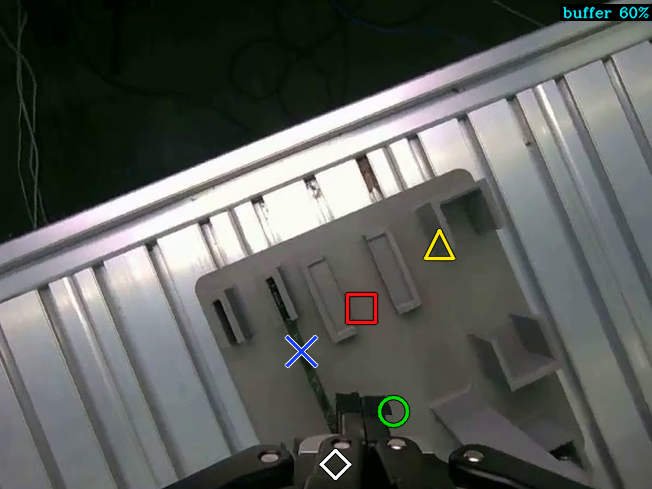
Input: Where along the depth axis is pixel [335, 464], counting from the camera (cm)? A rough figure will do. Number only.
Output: 11
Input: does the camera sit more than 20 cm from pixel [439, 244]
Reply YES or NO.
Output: YES
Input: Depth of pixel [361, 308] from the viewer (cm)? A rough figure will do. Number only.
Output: 30
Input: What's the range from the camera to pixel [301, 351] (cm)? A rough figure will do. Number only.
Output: 28
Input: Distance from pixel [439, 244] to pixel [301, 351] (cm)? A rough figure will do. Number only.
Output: 11
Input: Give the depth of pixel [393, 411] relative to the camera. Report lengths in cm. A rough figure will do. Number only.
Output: 30
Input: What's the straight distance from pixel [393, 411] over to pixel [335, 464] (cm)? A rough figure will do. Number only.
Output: 20
